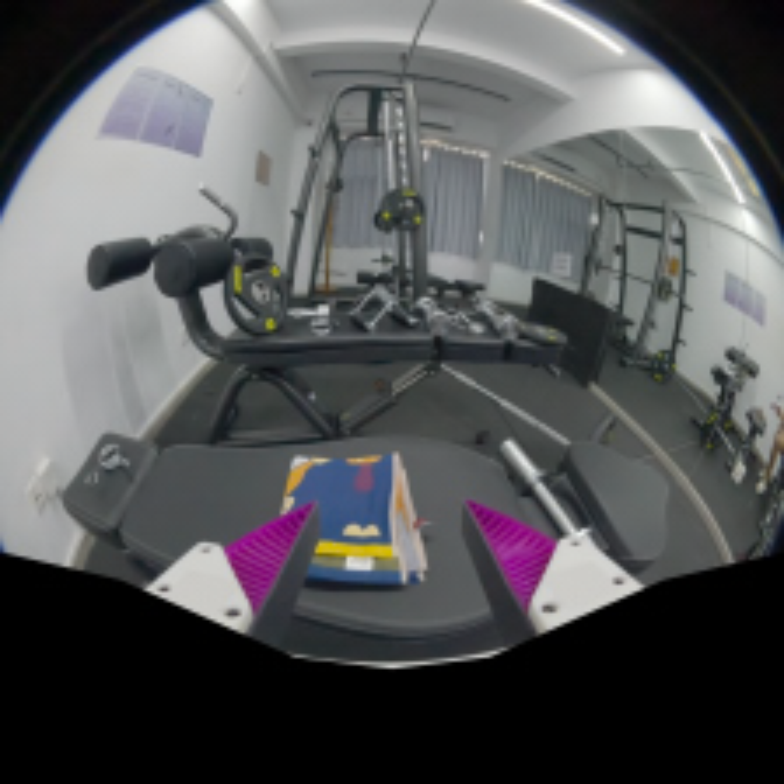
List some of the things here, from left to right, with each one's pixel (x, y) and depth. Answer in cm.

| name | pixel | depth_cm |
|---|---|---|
| black weight bench | [190, 260] | 53.5 |
| black weight bench | [197, 474] | 43.5 |
| black weight plate | [253, 288] | 80.7 |
| gray curtain | [355, 208] | 392.8 |
| blue book | [369, 523] | 36.9 |
| gray curtain | [453, 183] | 385.1 |
| silver metal bar | [509, 449] | 62.3 |
| gray curtain | [540, 218] | 408.3 |

